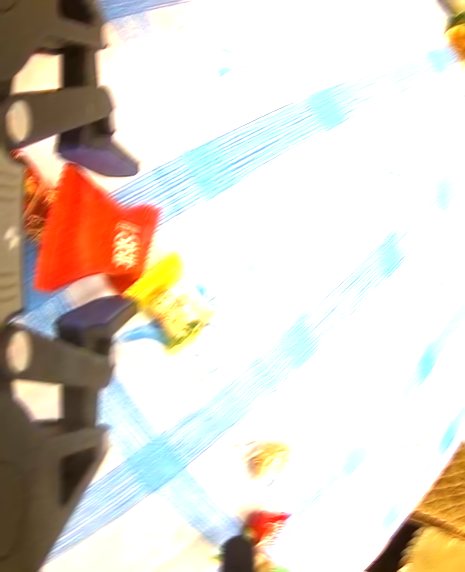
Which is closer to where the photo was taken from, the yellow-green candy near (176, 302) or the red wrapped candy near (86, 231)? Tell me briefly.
The red wrapped candy is nearer the lens.
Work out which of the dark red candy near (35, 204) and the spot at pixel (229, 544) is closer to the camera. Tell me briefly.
The dark red candy near (35, 204), it seems.
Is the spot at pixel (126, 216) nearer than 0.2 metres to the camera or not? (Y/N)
Y
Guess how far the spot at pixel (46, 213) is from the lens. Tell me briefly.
Roughly 0.152 metres.
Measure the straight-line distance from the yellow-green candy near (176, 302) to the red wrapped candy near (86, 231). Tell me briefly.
I get 0.064 metres.
